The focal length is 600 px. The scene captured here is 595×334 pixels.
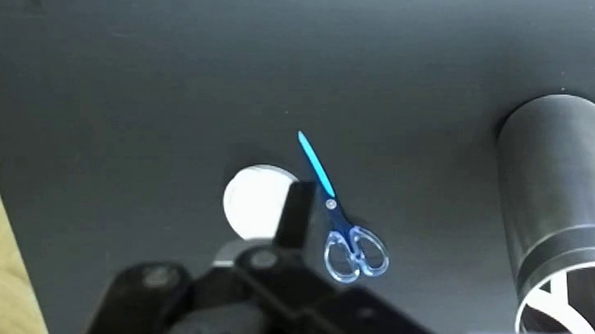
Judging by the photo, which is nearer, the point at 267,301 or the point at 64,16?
the point at 267,301

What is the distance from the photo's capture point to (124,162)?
61.8 cm

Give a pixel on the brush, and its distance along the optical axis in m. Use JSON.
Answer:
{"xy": [557, 310], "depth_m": 0.321}

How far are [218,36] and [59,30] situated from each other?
0.156 metres

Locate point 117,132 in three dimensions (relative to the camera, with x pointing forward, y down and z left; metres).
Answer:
(0.603, -0.035, 0.172)

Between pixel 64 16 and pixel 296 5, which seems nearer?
pixel 296 5

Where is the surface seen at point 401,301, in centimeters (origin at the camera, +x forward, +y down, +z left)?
(59.5, 13.5, -10.5)

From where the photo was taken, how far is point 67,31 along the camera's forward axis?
0.570m

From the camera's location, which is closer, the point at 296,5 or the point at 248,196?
the point at 296,5

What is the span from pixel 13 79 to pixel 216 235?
24.6 centimetres

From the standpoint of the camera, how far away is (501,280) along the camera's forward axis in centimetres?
55.2

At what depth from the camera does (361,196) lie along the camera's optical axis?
0.556m

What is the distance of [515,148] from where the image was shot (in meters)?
0.439

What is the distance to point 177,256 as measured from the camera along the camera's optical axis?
0.652 m

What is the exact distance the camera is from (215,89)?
55.2cm

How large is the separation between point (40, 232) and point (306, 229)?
0.629 meters

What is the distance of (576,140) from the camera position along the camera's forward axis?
400 millimetres

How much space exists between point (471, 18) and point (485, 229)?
195 millimetres
